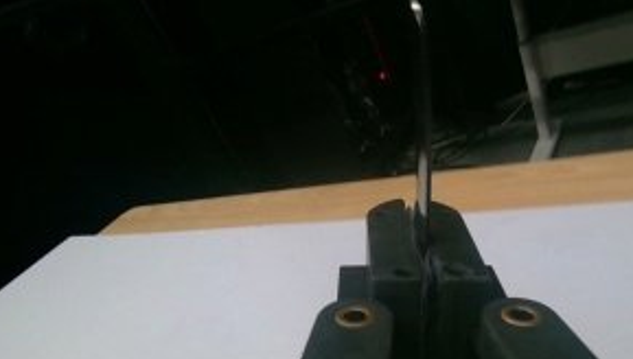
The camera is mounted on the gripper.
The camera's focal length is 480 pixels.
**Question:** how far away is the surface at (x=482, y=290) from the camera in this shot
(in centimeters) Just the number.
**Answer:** 7.2

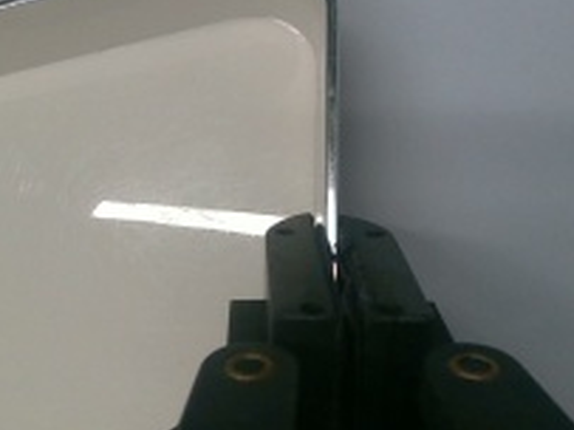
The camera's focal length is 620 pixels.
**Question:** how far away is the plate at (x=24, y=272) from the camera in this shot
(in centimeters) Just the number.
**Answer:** 14.5

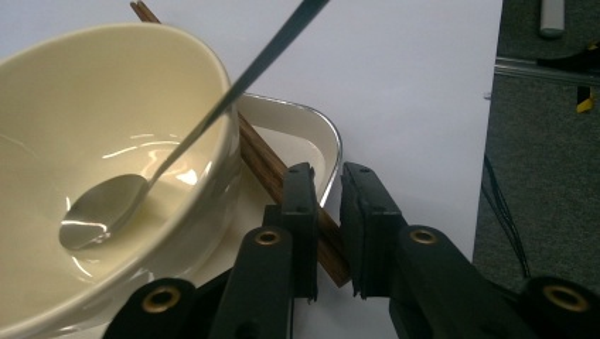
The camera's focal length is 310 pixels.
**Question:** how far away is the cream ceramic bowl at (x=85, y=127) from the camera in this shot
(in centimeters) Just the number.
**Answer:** 15.0

